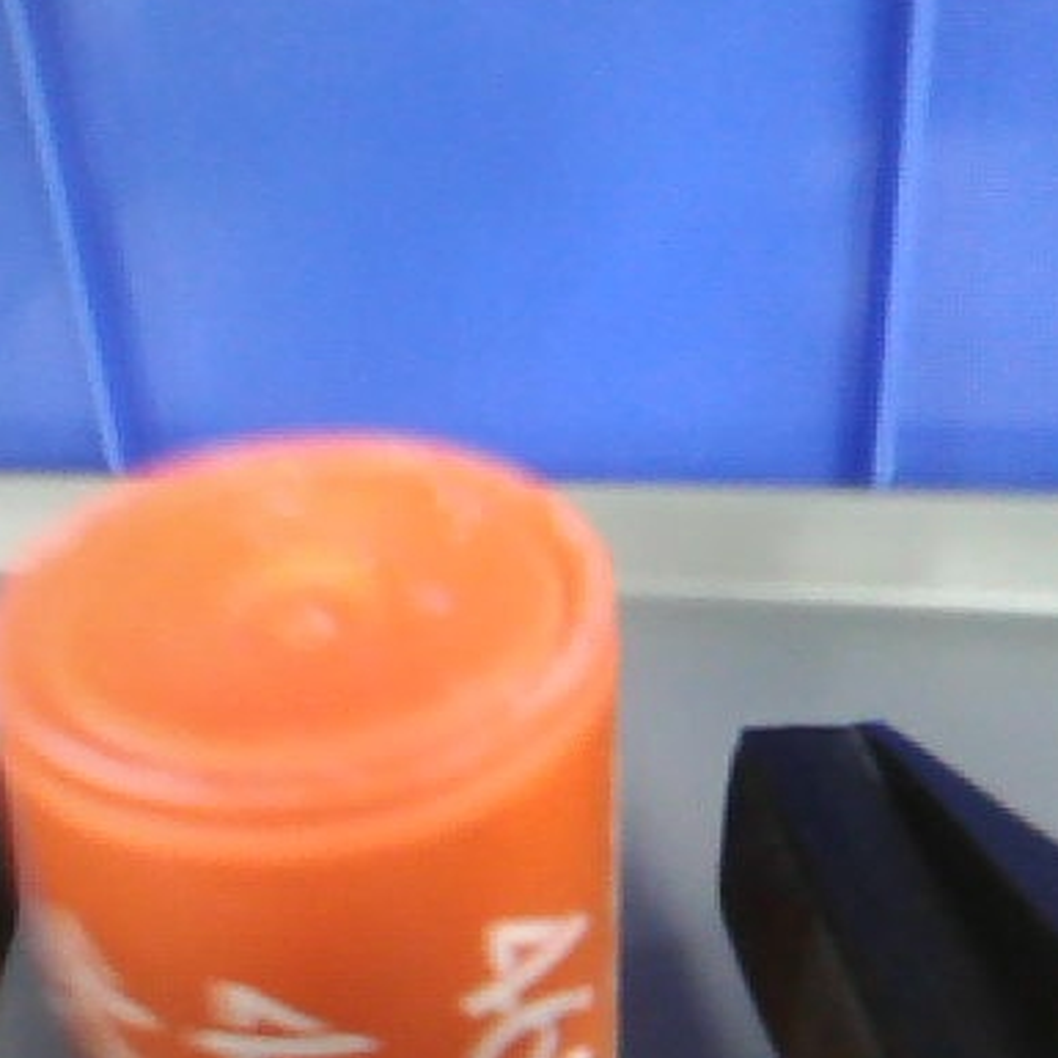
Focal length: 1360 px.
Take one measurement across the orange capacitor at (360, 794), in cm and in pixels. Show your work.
Actual size ≈ 4.1 cm
Endpoints: (4, 794), (614, 794)
Size in the image = 614 − 4 = 610 px
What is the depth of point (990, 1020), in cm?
7.6
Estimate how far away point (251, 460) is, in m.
0.113
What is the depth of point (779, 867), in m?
0.092
